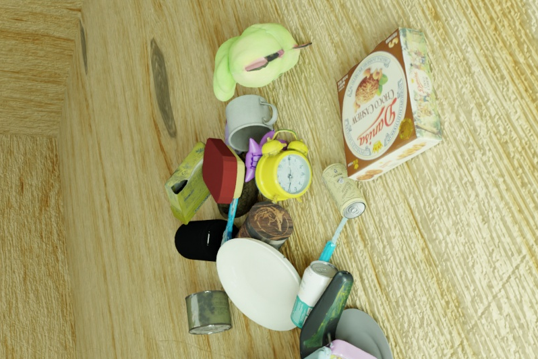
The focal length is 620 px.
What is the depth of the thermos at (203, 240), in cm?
127.4
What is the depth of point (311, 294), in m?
0.90
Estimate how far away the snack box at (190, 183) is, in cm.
124.4
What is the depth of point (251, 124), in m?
1.06
